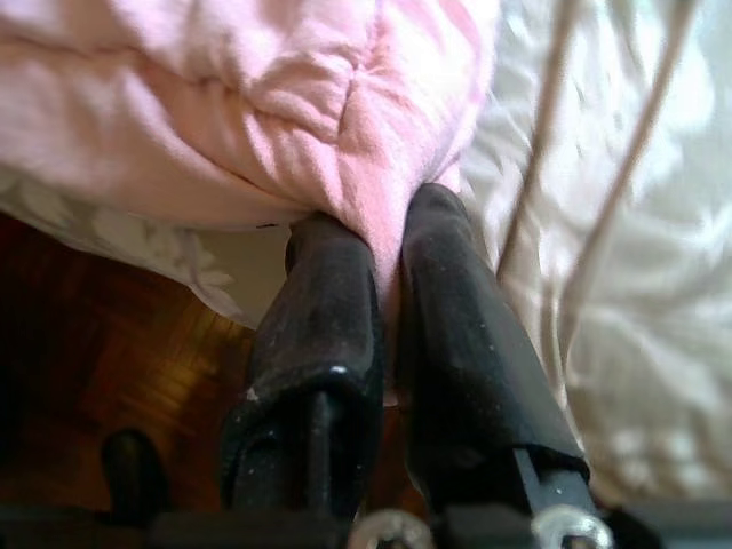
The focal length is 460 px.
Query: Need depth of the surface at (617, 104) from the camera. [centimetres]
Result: 24.1cm
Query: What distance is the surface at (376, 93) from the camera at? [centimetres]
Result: 8.0cm
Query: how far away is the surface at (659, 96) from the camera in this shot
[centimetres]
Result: 24.2cm
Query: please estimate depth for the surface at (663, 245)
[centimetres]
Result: 23.9cm
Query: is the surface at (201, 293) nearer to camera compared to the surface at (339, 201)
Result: no
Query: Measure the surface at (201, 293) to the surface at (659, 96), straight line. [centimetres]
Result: 27.9cm
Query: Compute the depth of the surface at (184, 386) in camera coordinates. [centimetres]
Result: 65.4cm
